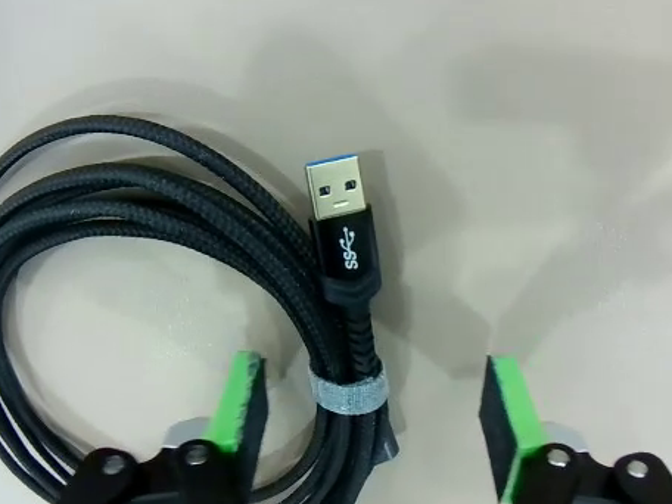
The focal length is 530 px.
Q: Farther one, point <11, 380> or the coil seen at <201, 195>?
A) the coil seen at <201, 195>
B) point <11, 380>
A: B
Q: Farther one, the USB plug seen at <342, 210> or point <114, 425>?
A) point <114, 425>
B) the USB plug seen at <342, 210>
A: A
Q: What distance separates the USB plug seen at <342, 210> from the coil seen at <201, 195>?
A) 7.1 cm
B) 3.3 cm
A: B
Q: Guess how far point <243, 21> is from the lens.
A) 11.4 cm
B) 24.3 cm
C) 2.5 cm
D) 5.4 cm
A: A
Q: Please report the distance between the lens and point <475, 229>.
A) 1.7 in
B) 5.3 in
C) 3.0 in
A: B
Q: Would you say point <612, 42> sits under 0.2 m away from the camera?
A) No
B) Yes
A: B
